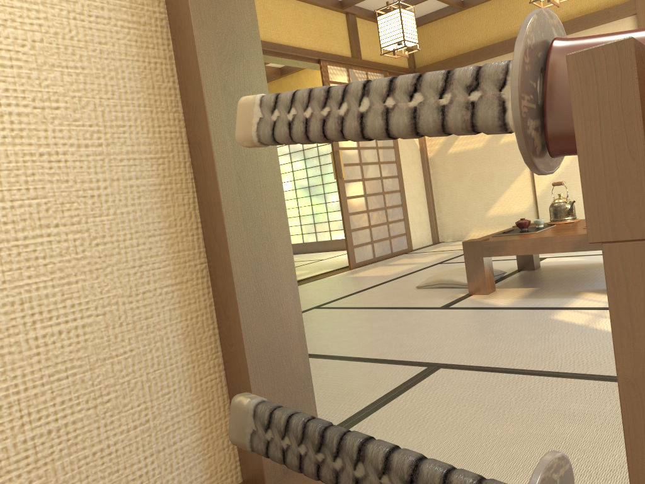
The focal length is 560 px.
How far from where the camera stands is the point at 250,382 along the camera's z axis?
1.16m

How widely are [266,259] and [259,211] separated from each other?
0.11 m

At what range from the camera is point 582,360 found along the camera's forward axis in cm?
206

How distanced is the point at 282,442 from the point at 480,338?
226 cm

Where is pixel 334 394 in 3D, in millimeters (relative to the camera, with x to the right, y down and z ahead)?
(46, 571, 2089)

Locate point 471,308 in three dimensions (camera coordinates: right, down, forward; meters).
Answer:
(0.86, 0.38, 3.22)

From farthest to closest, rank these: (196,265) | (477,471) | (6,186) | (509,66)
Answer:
(477,471)
(196,265)
(6,186)
(509,66)

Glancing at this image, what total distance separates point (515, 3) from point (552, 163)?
23.7 feet

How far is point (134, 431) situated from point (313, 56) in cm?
539

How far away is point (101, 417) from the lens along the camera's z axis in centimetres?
99

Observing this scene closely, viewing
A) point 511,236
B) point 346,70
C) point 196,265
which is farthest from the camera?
point 346,70

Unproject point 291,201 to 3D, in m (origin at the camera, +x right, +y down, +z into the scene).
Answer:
(-0.51, -0.68, 9.35)

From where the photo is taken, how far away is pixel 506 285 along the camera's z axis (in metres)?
3.78

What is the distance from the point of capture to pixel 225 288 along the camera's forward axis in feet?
3.83

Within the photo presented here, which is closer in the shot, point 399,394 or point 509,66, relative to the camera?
point 509,66

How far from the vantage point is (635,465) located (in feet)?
0.62

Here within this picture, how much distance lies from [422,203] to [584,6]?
2.93 metres

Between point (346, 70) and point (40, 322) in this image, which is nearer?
point (40, 322)

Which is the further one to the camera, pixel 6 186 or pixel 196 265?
pixel 196 265

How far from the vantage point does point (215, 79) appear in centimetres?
115

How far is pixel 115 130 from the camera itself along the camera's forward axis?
105cm

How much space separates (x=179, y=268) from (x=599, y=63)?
1.04 metres

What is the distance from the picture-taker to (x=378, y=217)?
6.55 metres
